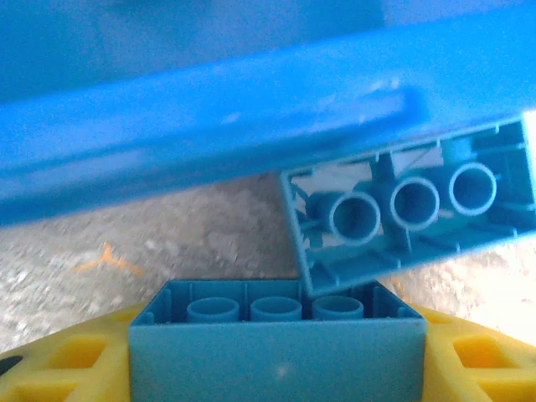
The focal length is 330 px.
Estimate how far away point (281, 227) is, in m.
0.10
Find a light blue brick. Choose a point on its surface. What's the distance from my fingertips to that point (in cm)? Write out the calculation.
Where the fingertips would meet: at (276, 325), depth ≈ 9.3 cm
Light blue brick: at (276, 347), depth ≈ 6.6 cm
Ahead = object depth − fingertip depth = 6.6 − 9.3 = -2.7 cm
Right of the fingertips ≈ 0.0 cm
Down from the fingertips ≈ -0.6 cm
Total distance = √(ahead² + right² + down²) = √((-2.7)² + 0.0² + (-0.6)²) = 2.8 cm
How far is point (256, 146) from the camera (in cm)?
4.9
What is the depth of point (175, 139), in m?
0.04
